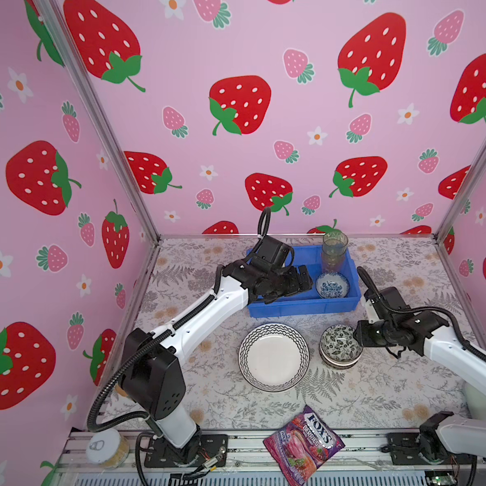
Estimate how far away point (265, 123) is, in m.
0.923
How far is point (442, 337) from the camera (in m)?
0.553
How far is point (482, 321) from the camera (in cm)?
103.4
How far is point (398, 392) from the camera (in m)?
0.850
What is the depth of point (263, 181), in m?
1.088
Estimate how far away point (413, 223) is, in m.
1.225
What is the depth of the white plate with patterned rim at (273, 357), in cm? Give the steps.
True span ≈ 20.3 cm
Edge pixels: (248, 382), (298, 332)
Apparent span = √((298 - 248)² + (382 - 332)²) = 71 px
Focal length ≈ 300 px
Depth = focal length × true span / apparent span = 300 × 20.3 / 71 = 85.8 cm
